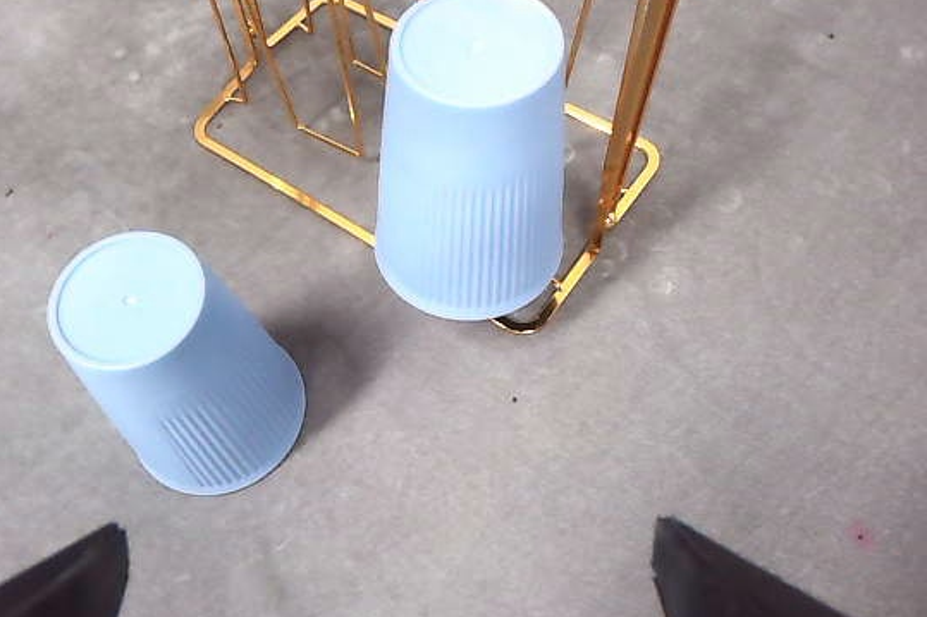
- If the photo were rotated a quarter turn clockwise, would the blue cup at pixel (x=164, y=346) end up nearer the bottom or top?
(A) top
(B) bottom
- A
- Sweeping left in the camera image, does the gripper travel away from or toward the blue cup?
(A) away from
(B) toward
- B
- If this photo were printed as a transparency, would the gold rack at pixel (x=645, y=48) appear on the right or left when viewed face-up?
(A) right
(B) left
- A
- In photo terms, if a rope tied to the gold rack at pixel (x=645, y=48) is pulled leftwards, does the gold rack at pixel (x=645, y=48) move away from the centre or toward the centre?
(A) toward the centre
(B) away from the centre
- A
